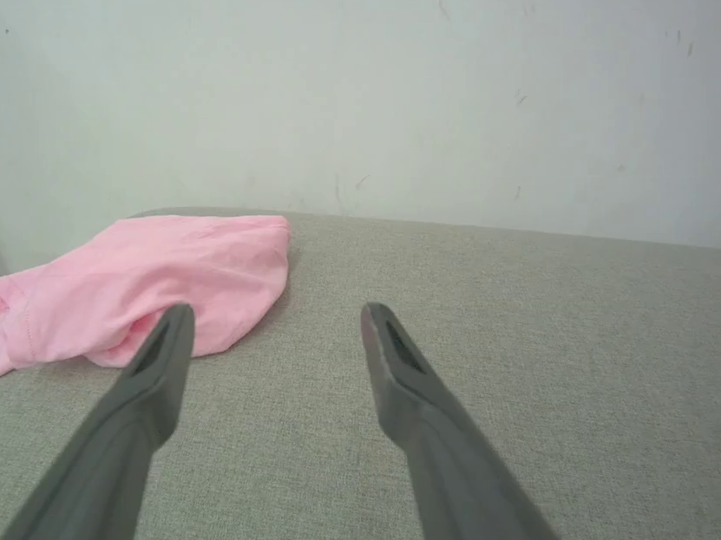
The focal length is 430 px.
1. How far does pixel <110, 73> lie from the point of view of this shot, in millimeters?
Roughly 583 mm.
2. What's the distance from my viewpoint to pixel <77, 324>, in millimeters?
Pixel <77, 324> sits about 262 mm away.
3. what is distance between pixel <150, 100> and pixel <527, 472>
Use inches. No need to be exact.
About 26 in.
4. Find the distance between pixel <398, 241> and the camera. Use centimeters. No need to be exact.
Pixel <398, 241> sits about 46 cm away.
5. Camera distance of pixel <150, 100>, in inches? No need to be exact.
I'd say 24 in.
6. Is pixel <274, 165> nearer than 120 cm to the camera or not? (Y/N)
Y
